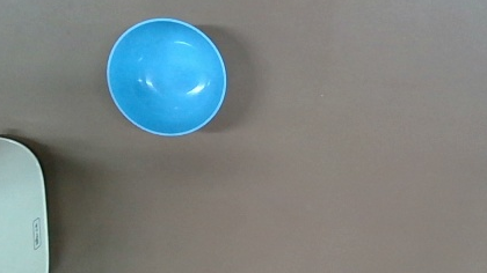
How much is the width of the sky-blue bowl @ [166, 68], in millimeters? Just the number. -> 132
